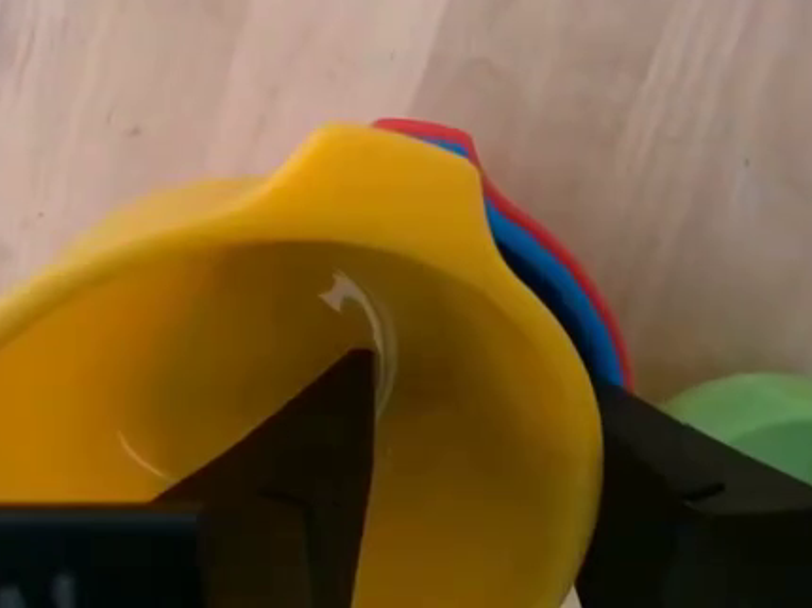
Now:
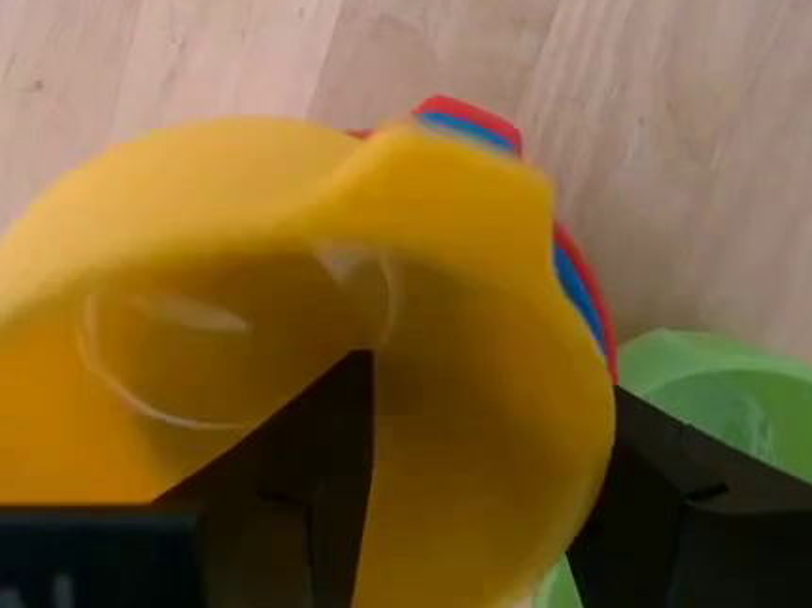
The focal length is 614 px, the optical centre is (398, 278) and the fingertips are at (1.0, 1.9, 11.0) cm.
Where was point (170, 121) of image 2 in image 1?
[260, 167]
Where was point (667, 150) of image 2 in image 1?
[775, 190]
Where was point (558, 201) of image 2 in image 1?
[651, 242]
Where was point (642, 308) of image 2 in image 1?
[744, 360]
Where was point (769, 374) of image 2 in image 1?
out of view
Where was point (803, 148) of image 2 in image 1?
out of view
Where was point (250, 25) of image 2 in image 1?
[340, 68]
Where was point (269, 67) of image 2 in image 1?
[357, 111]
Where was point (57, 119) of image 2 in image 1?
[152, 164]
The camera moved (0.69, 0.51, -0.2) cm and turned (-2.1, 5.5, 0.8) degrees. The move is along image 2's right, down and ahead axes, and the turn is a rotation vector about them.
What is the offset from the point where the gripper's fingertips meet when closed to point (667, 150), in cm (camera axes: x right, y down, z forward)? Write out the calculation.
Match in image 1: (775, 190)
Lens distortion: small
Without the rotation = (775, 190) rotated by (2.1, -5.5, -0.8) degrees = (699, 167)
Parallax in x = 699 - 667 = 32 px
Pixels from centre = 699 - 398 = 301 px
Depth = (focal length * move right - pixels from centre * move ahead) / parallax = (614 * 0.69 - 301 * (-0.2)) / 32 = (423.66 - (-60.2)) / 32 = 483.86 / 32 = 15.1 cm
Right of the camera = (x - centre x) * depth / focal length = (667 - 398) * 15.1 / 614 = 6.6 cm
Down from the camera = (y - centre y) * depth / focal length = (150 - 278) * 15.1 / 614 = -3.1 cm
From the fingertips = (right, down, depth) - fingertips = (6.6, -3.1, 15.1) - (1.0, 1.9, 11.0) = (5.6, -5.0, 4.1) cm
Would closing now pinch that exact spot? no
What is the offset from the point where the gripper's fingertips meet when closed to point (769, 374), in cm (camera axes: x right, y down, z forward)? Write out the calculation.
Match in image 1: out of view, so can't triangulate
Depth ≈ 14.5 cm
Right of the camera = (x - centre x) * depth / focal length = (769 - 398) * 14.5 / 614 = 8.8 cm
Down from the camera = (y - centre y) * depth / focal length = (374 - 278) * 14.5 / 614 = 2.3 cm
From the fingertips = (right, down, depth) - fingertips = (8.8, 2.3, 14.5) - (1.0, 1.9, 11.0) = (7.8, 0.4, 3.5) cm
Would closing now pinch that exact spot? no
